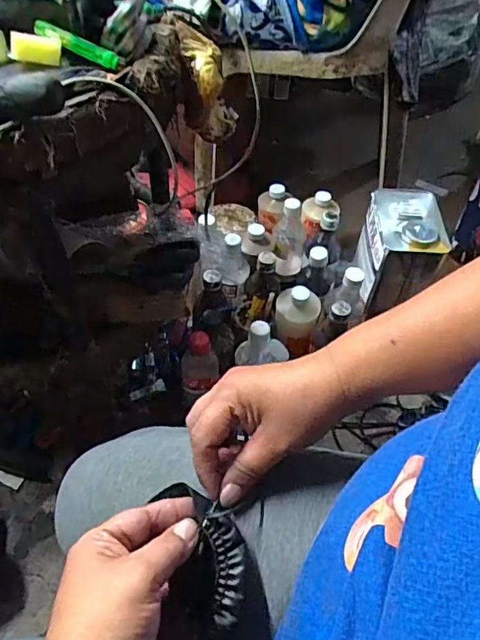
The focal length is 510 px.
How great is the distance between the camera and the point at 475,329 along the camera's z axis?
31.6 centimetres

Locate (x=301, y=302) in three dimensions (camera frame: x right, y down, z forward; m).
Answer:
(0.100, -0.028, 0.837)

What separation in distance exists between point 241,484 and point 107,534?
0.091 metres

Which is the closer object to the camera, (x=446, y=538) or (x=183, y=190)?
(x=446, y=538)

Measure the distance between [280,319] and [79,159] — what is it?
19.35 inches

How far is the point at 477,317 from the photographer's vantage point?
31.5 centimetres

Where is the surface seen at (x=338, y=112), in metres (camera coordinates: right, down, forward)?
(0.286, -0.604, 1.497)

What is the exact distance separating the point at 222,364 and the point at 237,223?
1.157ft

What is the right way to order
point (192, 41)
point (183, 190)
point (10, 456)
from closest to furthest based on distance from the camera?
point (192, 41)
point (10, 456)
point (183, 190)

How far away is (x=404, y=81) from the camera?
3.069 feet

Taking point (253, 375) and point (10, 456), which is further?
point (10, 456)

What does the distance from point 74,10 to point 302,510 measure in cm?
45.8

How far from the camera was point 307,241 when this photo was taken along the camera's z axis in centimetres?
98.6

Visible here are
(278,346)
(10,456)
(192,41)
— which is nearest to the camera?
(192,41)

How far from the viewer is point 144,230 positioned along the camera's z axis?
2.273ft

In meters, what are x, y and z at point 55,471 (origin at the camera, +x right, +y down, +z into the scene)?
(-0.268, 0.220, 0.746)

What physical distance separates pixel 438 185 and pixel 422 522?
4.132ft

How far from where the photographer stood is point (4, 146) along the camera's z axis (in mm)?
368

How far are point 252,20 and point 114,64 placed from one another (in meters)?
0.438

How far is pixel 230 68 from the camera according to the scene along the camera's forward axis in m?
0.912

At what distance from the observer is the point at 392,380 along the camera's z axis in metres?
0.335

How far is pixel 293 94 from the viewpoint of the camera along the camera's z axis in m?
1.425

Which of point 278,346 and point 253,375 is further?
point 278,346
